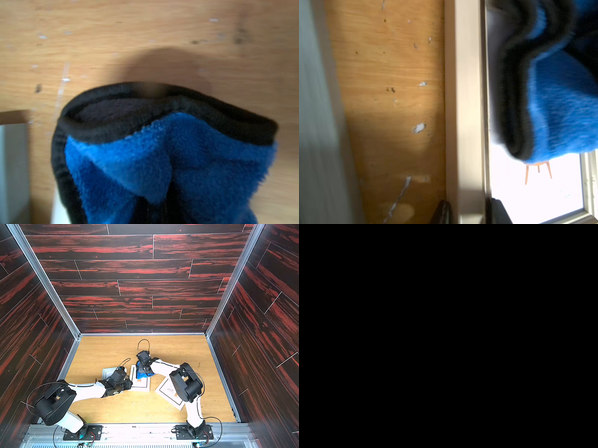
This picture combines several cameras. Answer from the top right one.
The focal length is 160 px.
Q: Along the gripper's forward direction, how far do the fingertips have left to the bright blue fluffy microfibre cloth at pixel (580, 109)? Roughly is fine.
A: 2cm
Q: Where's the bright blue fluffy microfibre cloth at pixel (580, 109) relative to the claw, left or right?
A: right
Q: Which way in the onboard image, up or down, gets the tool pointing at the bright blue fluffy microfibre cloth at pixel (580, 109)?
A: up
